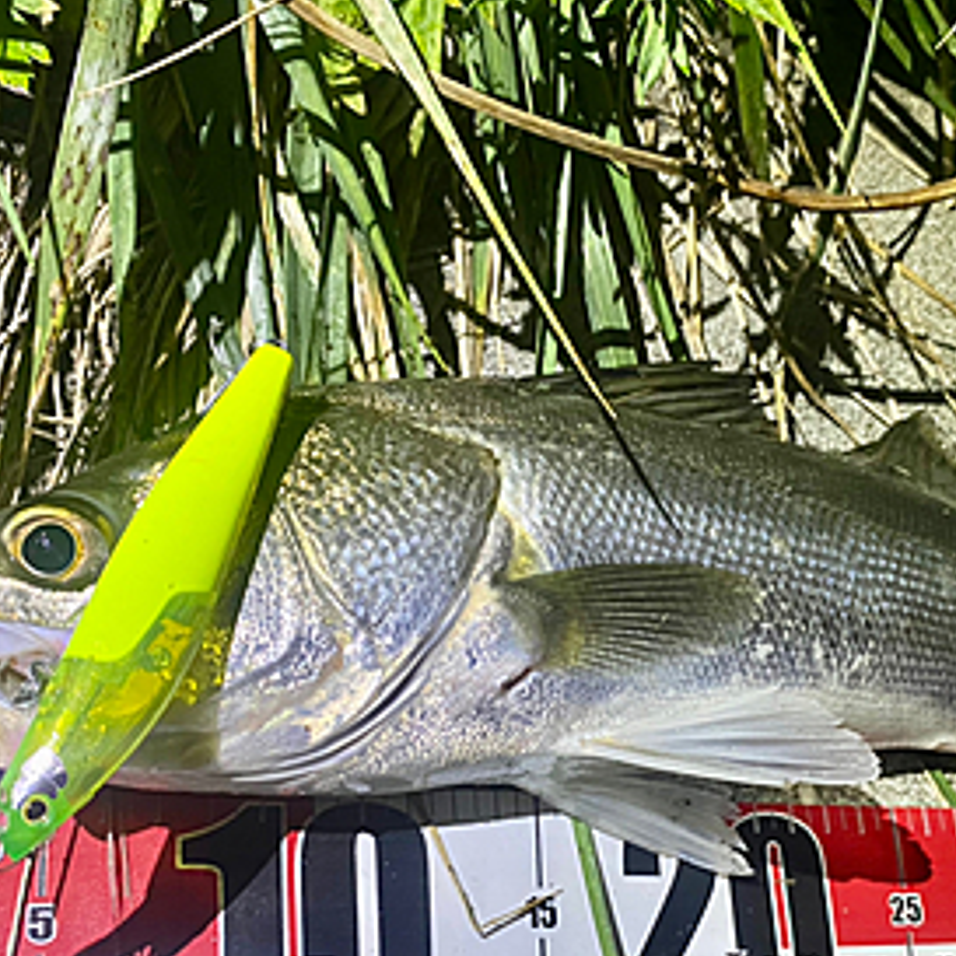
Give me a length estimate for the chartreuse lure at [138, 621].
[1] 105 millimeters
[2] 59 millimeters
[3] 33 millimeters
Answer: [1]
